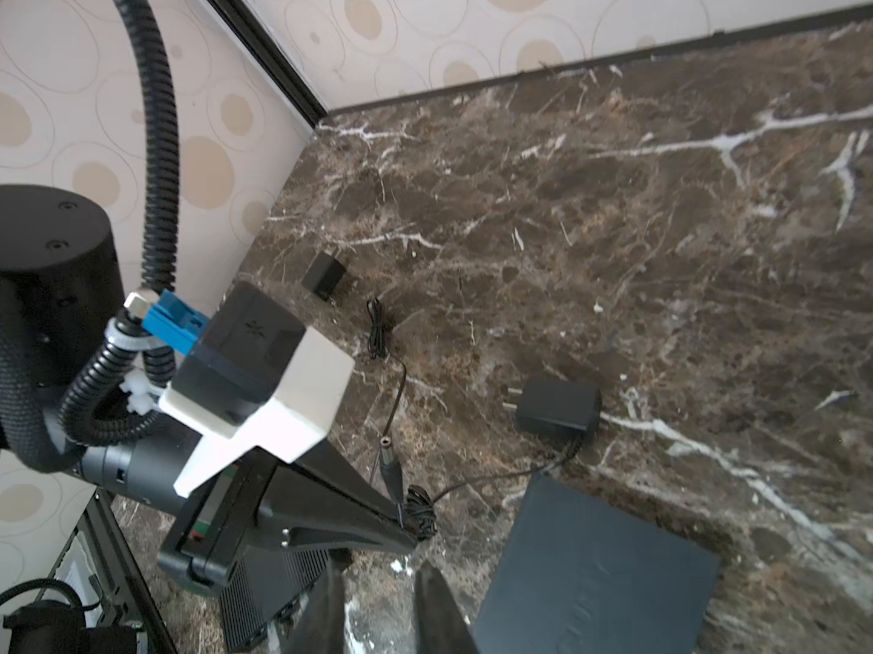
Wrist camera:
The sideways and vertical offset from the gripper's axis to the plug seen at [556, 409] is 12.4 cm to the right and 6.8 cm down.
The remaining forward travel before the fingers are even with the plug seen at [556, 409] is 17.4 cm.
